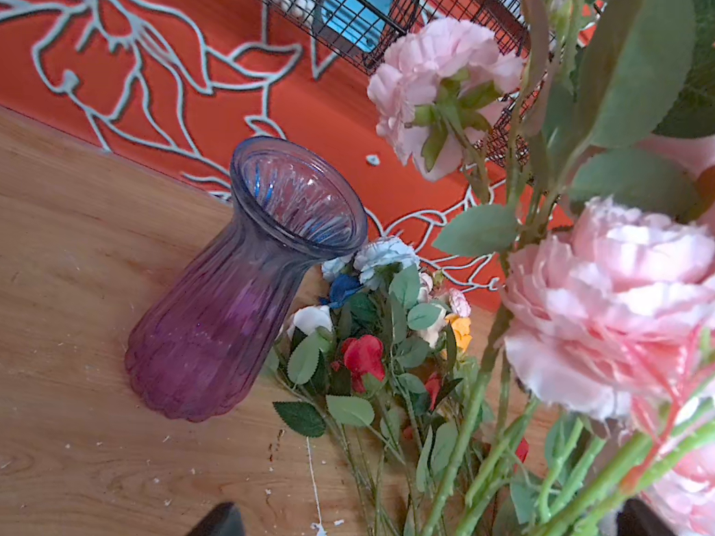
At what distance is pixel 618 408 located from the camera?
11.0 centimetres

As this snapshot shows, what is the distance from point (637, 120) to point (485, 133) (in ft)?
0.343

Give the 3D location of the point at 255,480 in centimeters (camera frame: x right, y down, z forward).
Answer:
(-8.3, 17.1, 41.7)

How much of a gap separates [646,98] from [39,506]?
40.6cm

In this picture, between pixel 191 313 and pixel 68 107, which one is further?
pixel 68 107

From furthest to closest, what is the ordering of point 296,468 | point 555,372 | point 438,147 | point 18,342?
point 296,468
point 18,342
point 438,147
point 555,372

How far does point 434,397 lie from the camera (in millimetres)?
515

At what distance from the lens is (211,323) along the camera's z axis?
35.4 centimetres

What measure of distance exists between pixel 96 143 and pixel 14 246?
0.183m

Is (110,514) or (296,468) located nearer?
(110,514)

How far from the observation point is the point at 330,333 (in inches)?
20.30

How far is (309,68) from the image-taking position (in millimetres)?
543

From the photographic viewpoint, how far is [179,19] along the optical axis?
0.500 metres

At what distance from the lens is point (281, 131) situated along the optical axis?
0.591 metres

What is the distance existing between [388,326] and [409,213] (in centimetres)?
21.4

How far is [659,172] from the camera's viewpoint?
5.46 inches

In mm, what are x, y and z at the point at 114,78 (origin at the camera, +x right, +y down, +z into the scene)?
(-253, -189, 534)

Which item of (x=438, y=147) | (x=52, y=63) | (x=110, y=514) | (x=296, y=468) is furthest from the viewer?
(x=52, y=63)

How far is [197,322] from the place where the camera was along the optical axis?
0.358 meters

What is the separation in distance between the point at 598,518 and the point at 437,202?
579mm

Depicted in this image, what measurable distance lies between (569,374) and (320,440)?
39.3cm

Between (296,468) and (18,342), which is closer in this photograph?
(18,342)

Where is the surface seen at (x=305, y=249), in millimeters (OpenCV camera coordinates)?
(-30, -11, 297)
